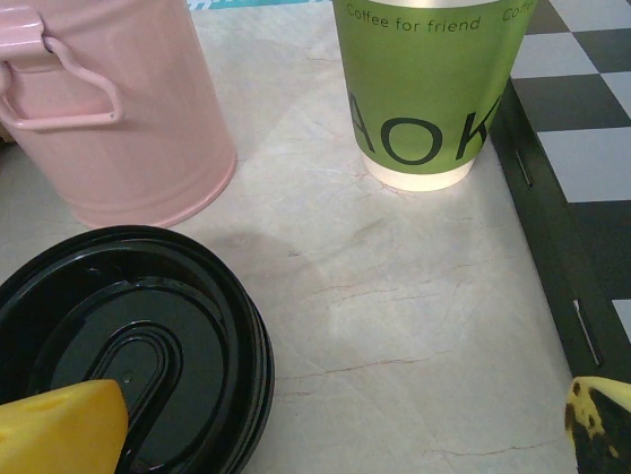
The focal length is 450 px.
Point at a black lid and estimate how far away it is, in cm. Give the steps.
Location: (132, 306)
Opposite edges: (18, 271), (252, 448)
Span in pixels = √((252 - 18)² + (448 - 271)²) = 293 px
True span ≈ 9.1 cm
Depth = focal length × true span / span in pixels = 450 × 9.1 / 293 = 14.0 cm
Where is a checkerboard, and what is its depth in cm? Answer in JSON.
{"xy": [607, 77], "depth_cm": 20.2}
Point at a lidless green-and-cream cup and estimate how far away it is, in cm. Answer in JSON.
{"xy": [431, 32], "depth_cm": 15.0}
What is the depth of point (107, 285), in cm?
15.2
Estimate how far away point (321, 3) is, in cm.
36.5
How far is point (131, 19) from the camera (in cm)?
15.2
